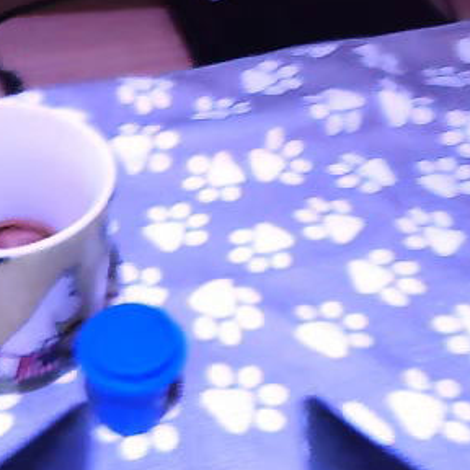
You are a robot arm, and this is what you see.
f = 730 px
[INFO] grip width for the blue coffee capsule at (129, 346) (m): 0.034
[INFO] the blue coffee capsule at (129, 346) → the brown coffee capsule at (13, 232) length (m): 0.085
